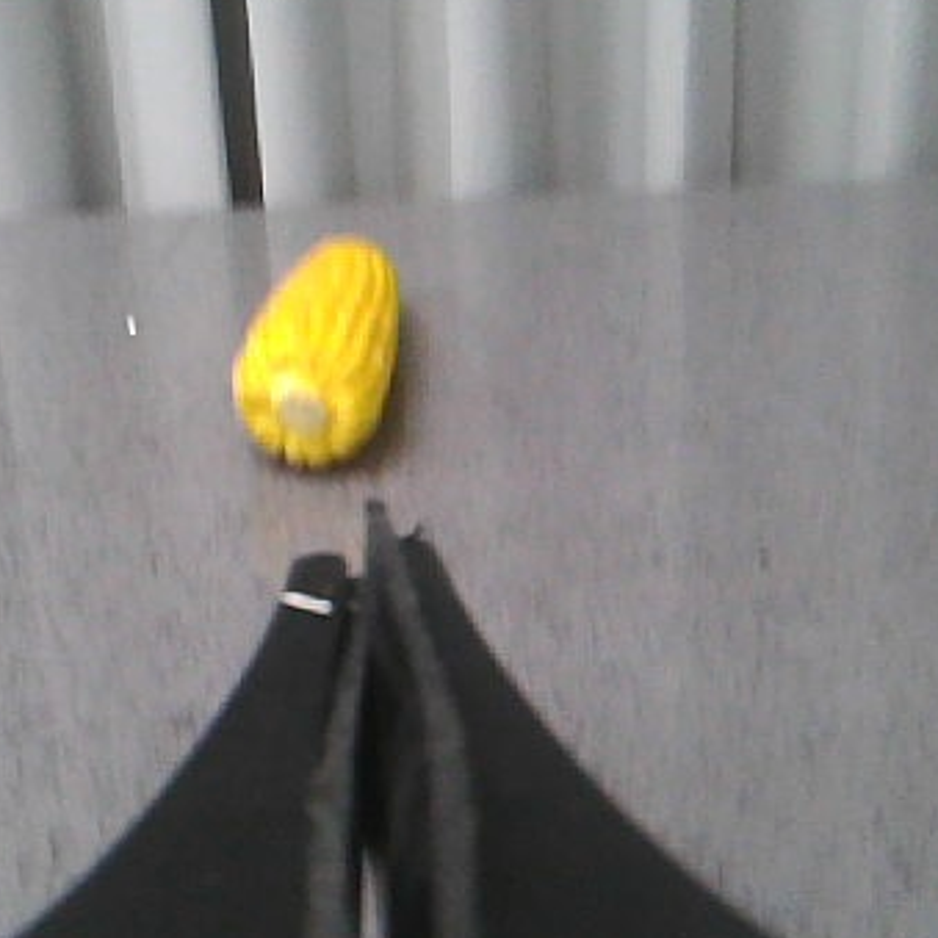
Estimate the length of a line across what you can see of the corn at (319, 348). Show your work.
Actual size ≈ 5.2 cm
Edge pixels: (251, 326), (392, 373)
Size in the image = √((392 − 251)² + (373 − 326)²) = 149 px
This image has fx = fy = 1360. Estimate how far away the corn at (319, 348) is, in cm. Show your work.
Distance from the camera = focal length × actual size ÷ size in the image = 1360 × 5.2 ÷ 149 = 47.5 cm
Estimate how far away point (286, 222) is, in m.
0.762
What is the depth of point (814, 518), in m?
0.406
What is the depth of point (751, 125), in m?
0.785
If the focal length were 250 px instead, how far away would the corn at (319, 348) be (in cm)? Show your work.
Distance from the camera = focal length × actual size ÷ size in the image = 250 × 5.2 ÷ 149 = 8.7 cm
